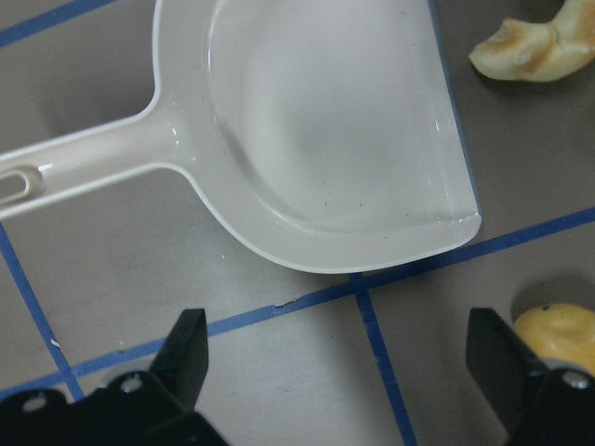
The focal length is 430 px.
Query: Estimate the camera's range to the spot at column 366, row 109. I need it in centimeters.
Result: about 28.5 cm
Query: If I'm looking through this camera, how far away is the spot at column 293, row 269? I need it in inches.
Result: about 12.0 in
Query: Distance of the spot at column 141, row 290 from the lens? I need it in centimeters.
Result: about 31.3 cm
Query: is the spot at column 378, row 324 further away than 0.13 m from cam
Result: yes
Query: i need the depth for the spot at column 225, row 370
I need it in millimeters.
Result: about 317 mm
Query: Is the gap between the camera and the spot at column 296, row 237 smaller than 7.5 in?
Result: no
